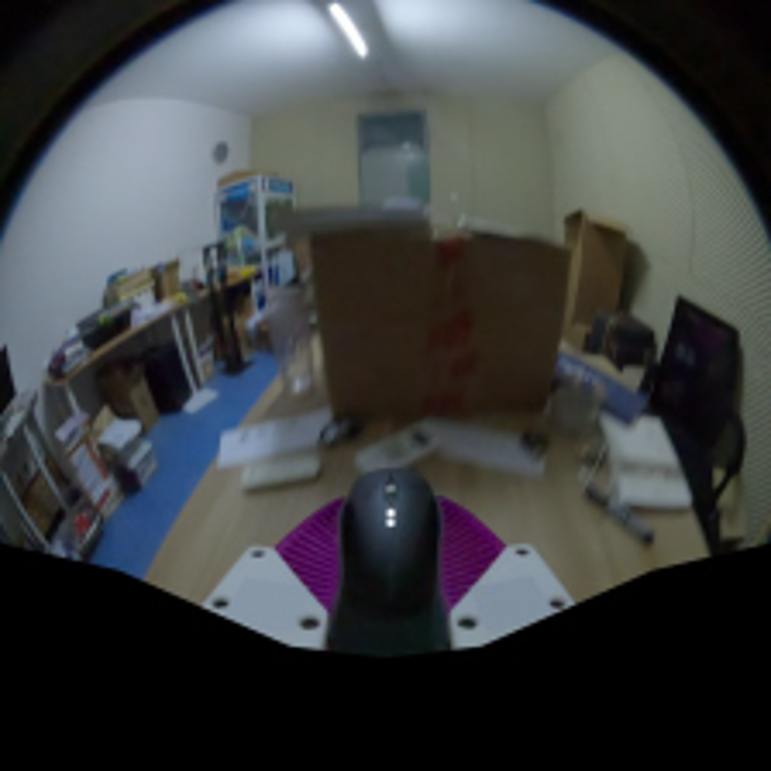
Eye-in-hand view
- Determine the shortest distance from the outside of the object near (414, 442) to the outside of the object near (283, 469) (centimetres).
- About 5 cm.
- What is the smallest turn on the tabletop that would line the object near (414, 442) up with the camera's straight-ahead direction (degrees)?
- About 58°.
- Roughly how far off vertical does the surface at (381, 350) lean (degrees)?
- About 0°.
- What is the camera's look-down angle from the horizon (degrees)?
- About 30°.
